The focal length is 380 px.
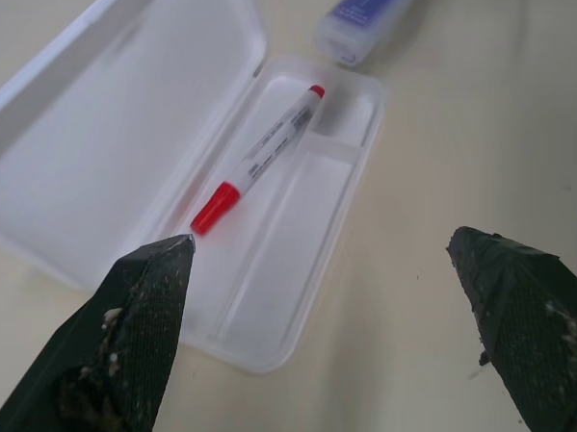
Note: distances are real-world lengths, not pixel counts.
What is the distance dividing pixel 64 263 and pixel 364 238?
15.8 centimetres

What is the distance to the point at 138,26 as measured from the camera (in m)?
0.19

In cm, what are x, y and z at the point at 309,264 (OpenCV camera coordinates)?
(1.2, 2.7, 21.6)

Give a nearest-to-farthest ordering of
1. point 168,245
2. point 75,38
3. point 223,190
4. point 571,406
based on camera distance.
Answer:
point 571,406
point 168,245
point 75,38
point 223,190

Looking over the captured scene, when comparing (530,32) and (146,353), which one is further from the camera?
(530,32)

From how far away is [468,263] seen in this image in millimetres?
93

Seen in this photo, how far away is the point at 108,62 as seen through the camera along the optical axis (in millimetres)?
179

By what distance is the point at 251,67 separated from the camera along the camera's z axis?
0.907ft

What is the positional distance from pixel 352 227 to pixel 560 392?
0.16 metres

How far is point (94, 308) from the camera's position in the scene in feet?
0.21

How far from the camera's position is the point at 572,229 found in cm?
21.5

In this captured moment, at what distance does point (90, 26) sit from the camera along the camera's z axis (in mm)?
163

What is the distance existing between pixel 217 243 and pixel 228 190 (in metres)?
0.03

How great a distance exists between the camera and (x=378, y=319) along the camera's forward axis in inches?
7.62

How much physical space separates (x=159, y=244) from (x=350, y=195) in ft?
0.50

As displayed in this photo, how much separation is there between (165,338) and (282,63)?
9.24 inches

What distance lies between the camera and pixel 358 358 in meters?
0.19

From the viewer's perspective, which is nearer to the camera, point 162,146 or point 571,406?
point 571,406

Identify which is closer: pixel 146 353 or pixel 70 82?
pixel 146 353

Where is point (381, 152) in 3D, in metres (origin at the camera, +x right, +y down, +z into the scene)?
(0.059, -0.040, 0.237)

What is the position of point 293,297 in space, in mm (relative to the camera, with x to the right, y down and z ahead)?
(3, 45, 208)

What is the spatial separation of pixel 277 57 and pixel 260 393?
0.727 feet

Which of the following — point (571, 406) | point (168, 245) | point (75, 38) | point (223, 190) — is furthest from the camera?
point (223, 190)
